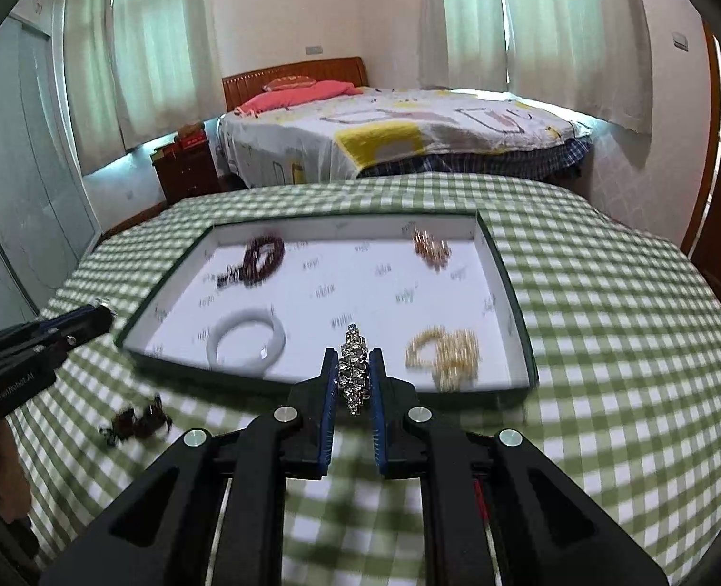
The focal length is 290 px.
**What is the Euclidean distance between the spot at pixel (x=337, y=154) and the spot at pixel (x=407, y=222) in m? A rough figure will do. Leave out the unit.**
0.3

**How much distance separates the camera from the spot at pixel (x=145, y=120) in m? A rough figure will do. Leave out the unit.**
1.5

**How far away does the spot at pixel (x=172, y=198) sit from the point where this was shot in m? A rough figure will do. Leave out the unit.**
1.8

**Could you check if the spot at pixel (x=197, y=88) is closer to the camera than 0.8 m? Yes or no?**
No

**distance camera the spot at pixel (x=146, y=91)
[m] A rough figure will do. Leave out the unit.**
1.4

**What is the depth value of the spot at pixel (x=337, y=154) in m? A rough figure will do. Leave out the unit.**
0.5

